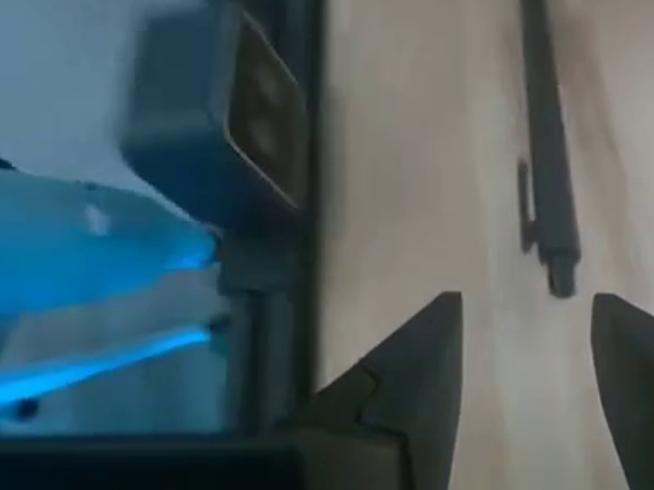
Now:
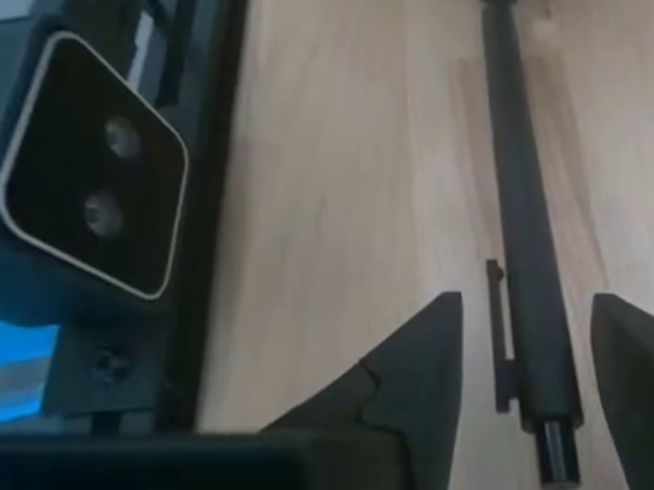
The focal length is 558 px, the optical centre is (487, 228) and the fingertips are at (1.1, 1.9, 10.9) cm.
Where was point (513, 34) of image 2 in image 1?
[544, 0]
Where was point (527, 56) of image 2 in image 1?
[556, 18]
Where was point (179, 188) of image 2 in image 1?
[301, 127]
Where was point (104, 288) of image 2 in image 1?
[272, 194]
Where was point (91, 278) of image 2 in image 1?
[268, 186]
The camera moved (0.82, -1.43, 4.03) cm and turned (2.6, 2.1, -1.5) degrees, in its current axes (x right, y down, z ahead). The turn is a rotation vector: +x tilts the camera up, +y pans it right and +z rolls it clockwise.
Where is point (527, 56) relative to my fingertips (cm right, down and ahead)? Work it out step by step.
Match in image 1: (556, 18)
Lens distortion: small, but there's too little parallax to triangulate reliably
Estimated depth ≈ 16.8 cm
Right of the camera = (x - centre x) × depth / focal length = (527 - 487) × 16.8 / 558 = 1.2 cm
Down from the camera = (y - centre y) × depth / focal length = (56 - 228) × 16.8 / 558 = -5.2 cm
Offset = (right, down, depth) - fingertips = (1.2, -5.2, 16.8) - (1.1, 1.9, 10.9) = (0.1, -7.1, 5.9) cm
If I closed now, would that point be between the fingertips? no
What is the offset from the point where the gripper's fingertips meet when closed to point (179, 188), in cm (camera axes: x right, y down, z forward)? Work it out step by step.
Match in image 1: (301, 127)
Lens distortion: small
With the camera's turn undone = (301, 127) rotated by (-2.6, -2.1, 1.5) degrees = (282, 147)
Disparity in x = 282 - 179 = 103 px
Pixels from centre = 282 - 487 = -205 px
Depth = (focal length × move right - pixels from centre × move ahead) / disparity = (558 × 0.82 - (-205) × 4.03) / 103 = (457.56 - (-826.15)) / 103 = 1283.71 / 103 = 12.5 cm
Right of the camera = (x - centre x) × depth / focal length = (179 - 487) × 12.5 / 558 = -6.9 cm
Down from the camera = (y - centre y) × depth / focal length = (188 - 228) × 12.5 / 558 = -0.9 cm
Offset = (right, down, depth) - fingertips = (-6.9, -0.9, 12.5) - (1.1, 1.9, 10.9) = (-8.0, -2.8, 1.6) cm
If I closed now, would that point be between the fingertips? no
